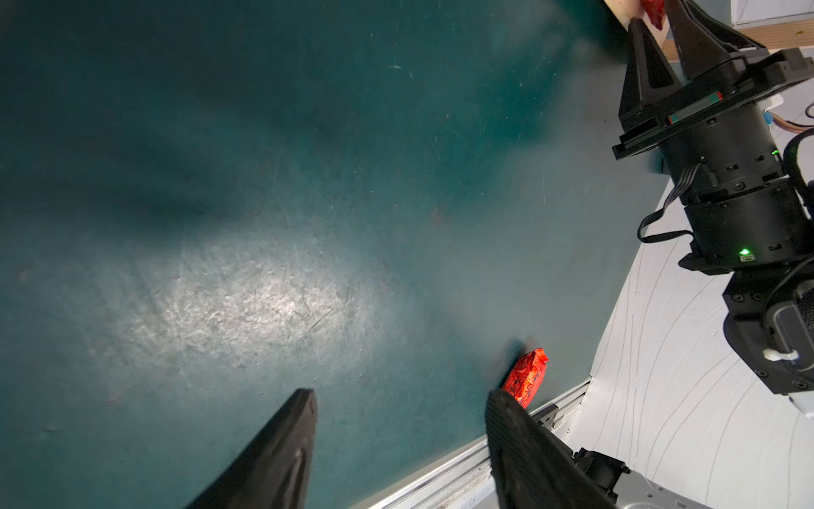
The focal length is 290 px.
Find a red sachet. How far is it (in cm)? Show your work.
Pixel: (524, 380)
Endpoints: (513, 367), (541, 382)
Size in the image = sqrt((541 - 513)^2 + (382 - 367)^2) = 32 px
Real size: about 4.2 cm
Distance from the camera = focal length * real size / size in the image = 290 * 4.2 / 32 = 38.1 cm
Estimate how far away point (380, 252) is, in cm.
18.7
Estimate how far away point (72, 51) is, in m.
0.090
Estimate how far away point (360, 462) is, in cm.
24.3
